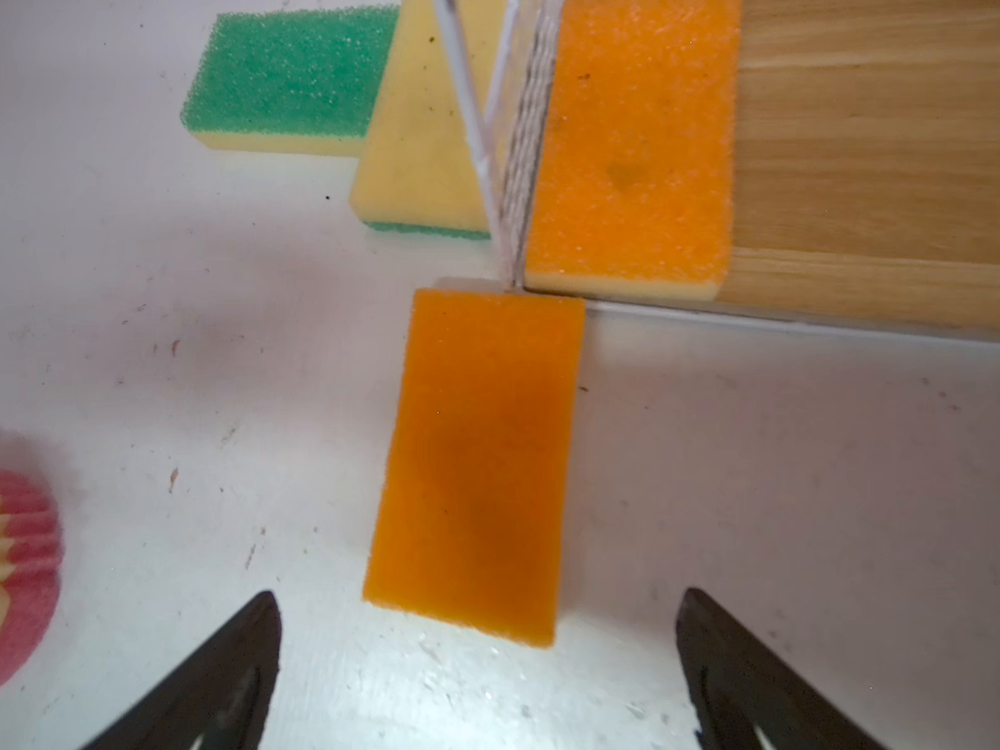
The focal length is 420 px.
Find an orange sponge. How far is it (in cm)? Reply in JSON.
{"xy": [475, 467], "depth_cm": 15.6}
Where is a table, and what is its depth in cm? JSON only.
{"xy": [156, 325], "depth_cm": 22.5}
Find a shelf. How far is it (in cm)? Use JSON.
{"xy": [903, 163], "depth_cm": 15.1}
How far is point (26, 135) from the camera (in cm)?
28.6
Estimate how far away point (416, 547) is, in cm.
15.3
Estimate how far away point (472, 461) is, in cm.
15.7
